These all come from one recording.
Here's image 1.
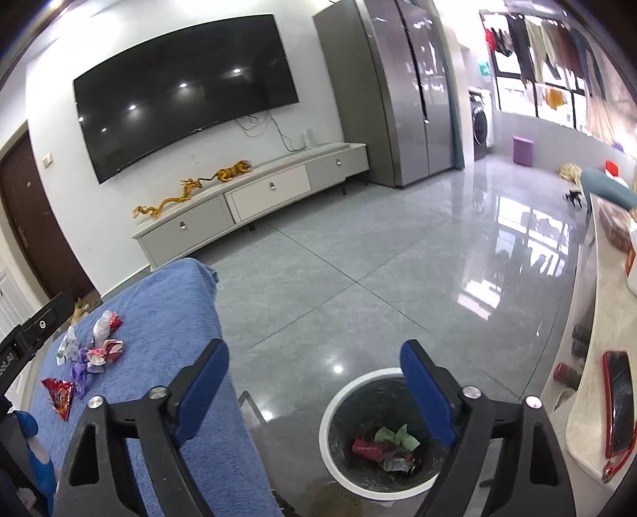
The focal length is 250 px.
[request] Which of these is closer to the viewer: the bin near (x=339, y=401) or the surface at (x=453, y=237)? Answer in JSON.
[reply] {"estimate": "bin near (x=339, y=401)"}
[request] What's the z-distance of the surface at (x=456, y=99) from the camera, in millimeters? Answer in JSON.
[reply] {"estimate_mm": 1564}
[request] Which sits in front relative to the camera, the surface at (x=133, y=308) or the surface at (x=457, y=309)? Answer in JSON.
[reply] {"estimate": "surface at (x=133, y=308)"}
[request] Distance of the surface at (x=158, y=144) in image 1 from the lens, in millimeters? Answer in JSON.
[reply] {"estimate_mm": 1177}
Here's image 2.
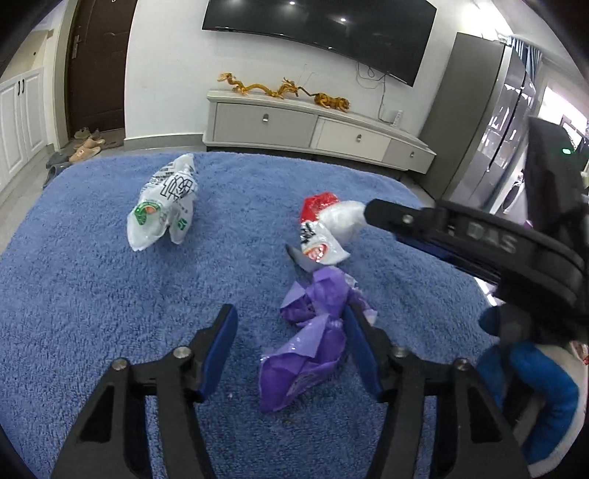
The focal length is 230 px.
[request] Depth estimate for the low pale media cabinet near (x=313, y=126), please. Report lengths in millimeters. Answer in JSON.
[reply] {"estimate_mm": 1212}
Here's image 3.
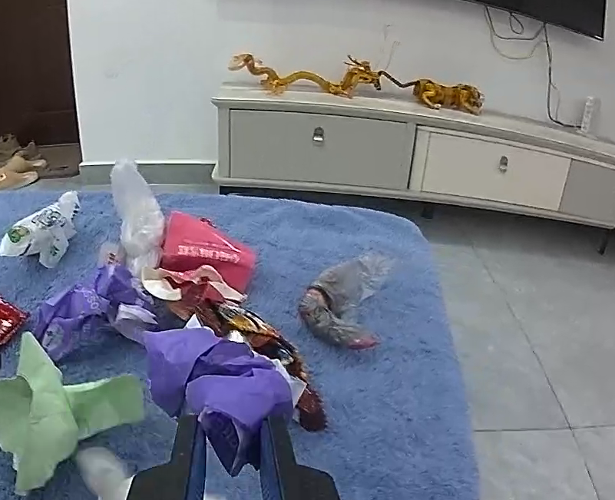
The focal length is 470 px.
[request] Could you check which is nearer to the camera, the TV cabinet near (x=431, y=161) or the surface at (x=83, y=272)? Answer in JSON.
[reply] {"estimate": "surface at (x=83, y=272)"}
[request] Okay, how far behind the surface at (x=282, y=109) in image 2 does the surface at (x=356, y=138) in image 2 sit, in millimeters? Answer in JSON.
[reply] {"estimate_mm": 256}
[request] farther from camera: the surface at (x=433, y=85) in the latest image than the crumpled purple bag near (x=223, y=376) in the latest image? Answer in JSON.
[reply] {"estimate": true}
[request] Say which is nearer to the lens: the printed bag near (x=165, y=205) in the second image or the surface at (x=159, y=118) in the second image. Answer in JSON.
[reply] {"estimate": "printed bag near (x=165, y=205) in the second image"}
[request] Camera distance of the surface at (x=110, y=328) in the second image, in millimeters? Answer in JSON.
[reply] {"estimate_mm": 103}
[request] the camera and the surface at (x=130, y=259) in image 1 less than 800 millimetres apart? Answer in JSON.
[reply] {"estimate": false}
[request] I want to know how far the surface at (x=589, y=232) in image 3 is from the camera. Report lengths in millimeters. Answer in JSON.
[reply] {"estimate_mm": 1853}
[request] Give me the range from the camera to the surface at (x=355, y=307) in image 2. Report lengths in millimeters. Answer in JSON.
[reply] {"estimate_mm": 108}
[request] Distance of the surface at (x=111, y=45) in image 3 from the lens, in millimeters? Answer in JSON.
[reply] {"estimate_mm": 1529}
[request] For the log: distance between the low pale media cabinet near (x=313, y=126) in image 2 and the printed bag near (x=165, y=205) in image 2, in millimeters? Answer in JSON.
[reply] {"estimate_mm": 1303}
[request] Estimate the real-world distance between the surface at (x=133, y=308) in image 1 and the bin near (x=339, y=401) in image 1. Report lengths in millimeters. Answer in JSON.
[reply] {"estimate_mm": 443}
